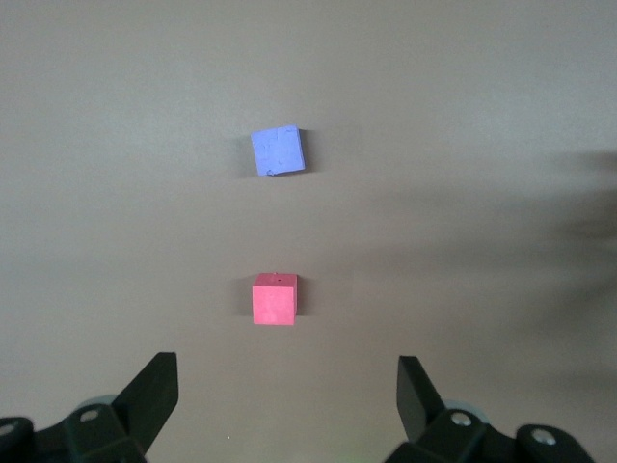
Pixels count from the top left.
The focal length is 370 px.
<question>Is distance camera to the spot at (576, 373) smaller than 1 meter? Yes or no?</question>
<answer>Yes.</answer>
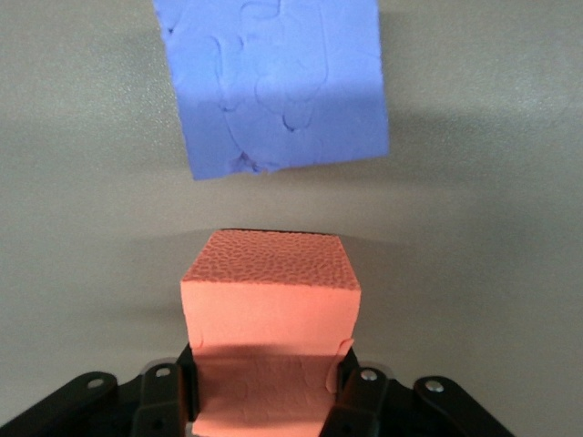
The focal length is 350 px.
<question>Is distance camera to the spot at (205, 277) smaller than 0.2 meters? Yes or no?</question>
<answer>Yes.</answer>
